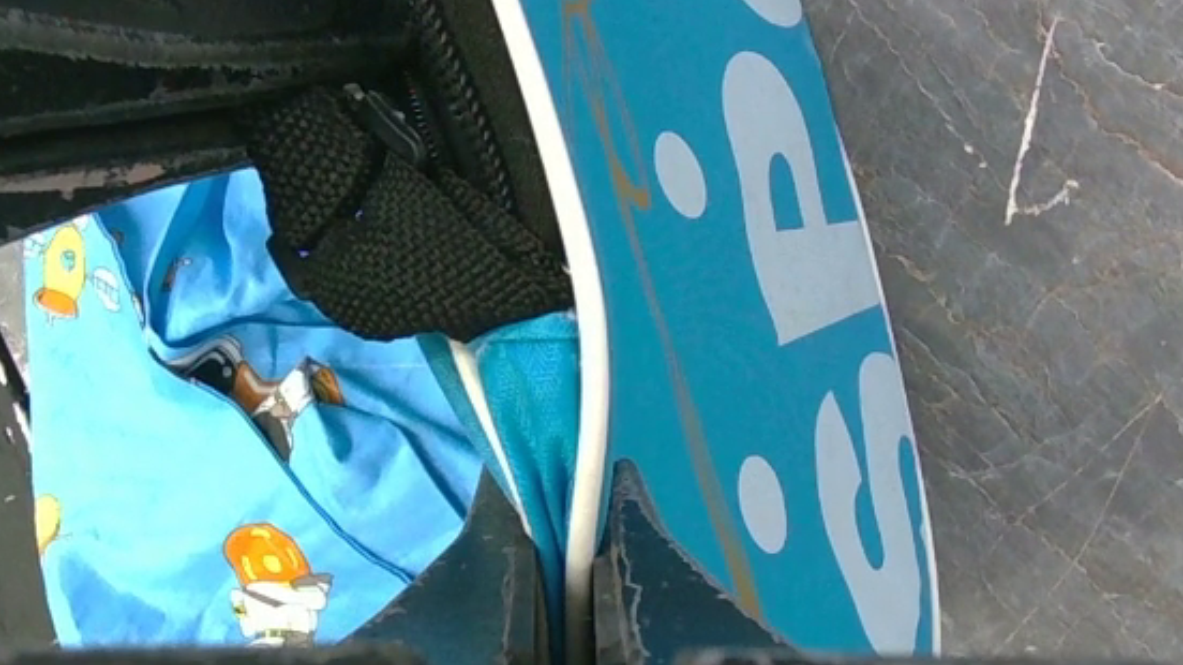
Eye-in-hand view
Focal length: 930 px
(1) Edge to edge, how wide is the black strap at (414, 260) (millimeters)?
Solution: Approximately 22 mm
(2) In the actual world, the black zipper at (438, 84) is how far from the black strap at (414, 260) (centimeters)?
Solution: Approximately 2.0 cm
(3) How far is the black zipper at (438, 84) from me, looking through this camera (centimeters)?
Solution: Approximately 10.4 cm
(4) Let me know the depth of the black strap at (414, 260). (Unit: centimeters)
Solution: Approximately 10.6 cm
